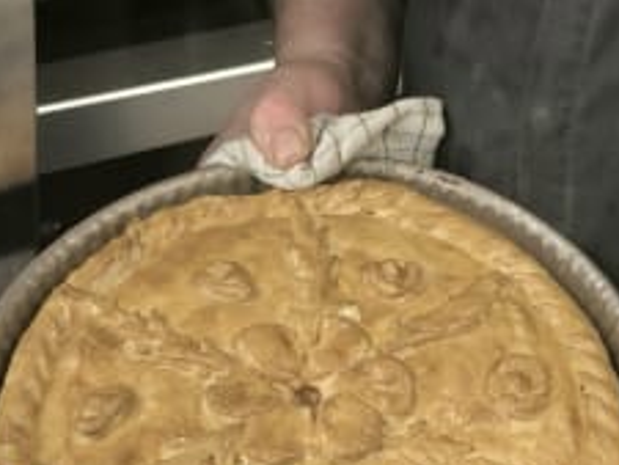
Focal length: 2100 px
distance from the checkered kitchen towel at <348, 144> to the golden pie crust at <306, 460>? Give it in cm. The distance is about 15.6cm.
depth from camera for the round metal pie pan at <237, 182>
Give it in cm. Its depth is about 98.1cm.
